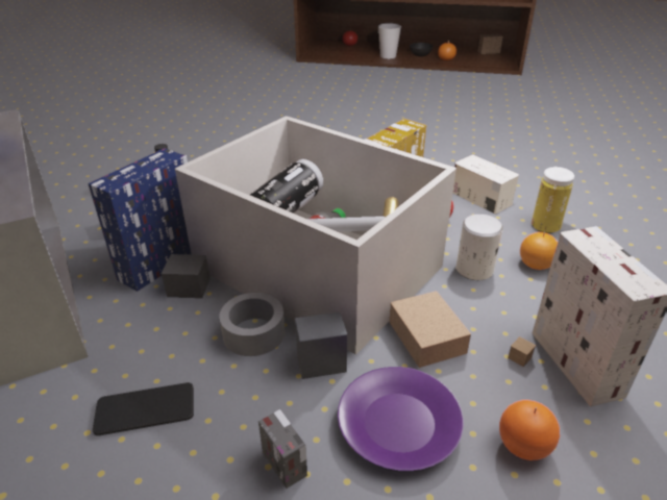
> Depth check: is the can at (x=478, y=247) in front of the cube at (x=521, y=351) from the camera's point of view? Return a boolean.
false
> The spot at pixel (x=370, y=220) or the spot at pixel (x=68, y=126), which one's closer?
the spot at pixel (x=370, y=220)
> Tell me how far into the scene the spot at pixel (x=344, y=454) sits, measured from the camera.
approximately 760 millimetres
> Please identify which of the box at (x=142, y=217) and the spot at pixel (x=591, y=319) is nearest the camera.
the spot at pixel (x=591, y=319)
